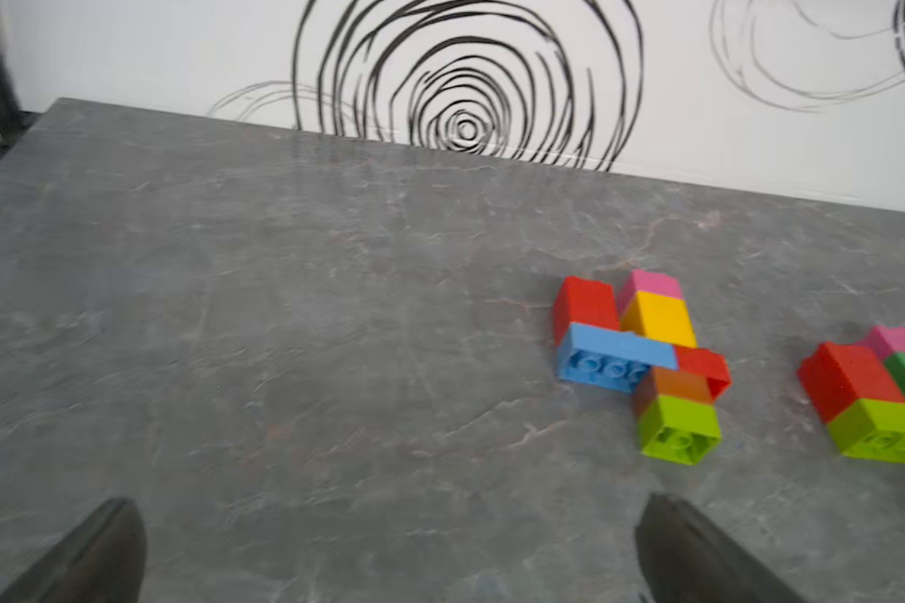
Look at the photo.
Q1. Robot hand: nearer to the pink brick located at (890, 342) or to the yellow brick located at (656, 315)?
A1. yellow brick

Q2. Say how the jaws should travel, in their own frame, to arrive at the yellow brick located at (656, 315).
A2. right: 17.6 cm, then down: 11.1 cm, then forward: 23.0 cm

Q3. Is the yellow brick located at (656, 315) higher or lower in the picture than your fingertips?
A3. higher

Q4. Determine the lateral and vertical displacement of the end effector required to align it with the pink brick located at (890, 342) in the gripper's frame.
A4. right: 33.4 cm, then down: 12.9 cm

